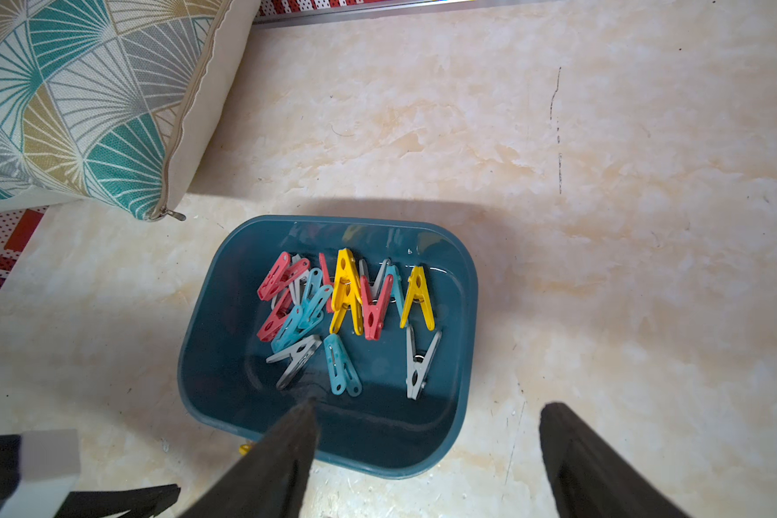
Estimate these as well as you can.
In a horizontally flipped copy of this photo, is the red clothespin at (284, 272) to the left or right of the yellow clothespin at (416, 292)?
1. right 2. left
1

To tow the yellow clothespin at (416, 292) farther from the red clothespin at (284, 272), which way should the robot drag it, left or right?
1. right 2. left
1

